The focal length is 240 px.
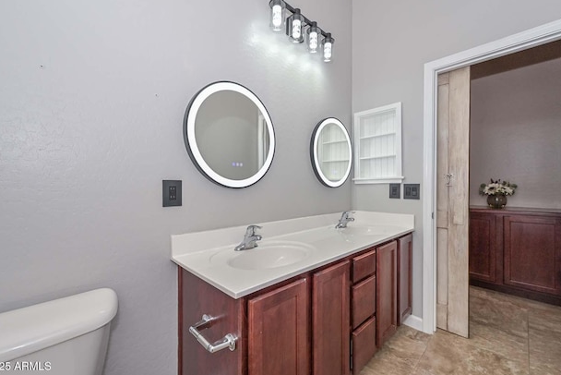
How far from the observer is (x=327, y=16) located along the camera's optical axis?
1.92 metres

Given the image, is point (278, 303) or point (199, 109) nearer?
point (278, 303)

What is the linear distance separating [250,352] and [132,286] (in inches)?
22.9

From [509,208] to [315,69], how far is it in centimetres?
248

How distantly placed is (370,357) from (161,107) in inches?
67.7

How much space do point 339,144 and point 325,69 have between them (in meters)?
0.60

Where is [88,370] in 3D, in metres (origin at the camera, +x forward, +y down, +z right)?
(0.74, 0.57, -0.60)

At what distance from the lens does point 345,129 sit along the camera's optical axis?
2082mm

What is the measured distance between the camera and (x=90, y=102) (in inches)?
36.2

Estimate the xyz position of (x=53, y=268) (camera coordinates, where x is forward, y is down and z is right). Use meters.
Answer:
(0.85, 0.28, -0.80)

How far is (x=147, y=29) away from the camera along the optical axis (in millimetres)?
1058

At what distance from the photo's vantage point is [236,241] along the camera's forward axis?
1311 mm

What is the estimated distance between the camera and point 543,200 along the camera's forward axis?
251 cm

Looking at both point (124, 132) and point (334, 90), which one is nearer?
point (124, 132)

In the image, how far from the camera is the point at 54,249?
0.85 meters

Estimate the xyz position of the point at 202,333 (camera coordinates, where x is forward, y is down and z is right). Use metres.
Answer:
(0.96, 0.58, -0.31)

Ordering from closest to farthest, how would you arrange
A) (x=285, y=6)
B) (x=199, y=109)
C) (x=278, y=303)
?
(x=278, y=303), (x=199, y=109), (x=285, y=6)

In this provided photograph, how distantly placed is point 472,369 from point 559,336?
2.89 feet

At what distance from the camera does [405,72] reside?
1.87 metres

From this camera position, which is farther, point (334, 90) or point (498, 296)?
point (498, 296)

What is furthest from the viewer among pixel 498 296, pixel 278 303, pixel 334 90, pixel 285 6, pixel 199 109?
pixel 498 296

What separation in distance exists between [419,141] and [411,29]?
0.88 metres

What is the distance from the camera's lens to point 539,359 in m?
1.48
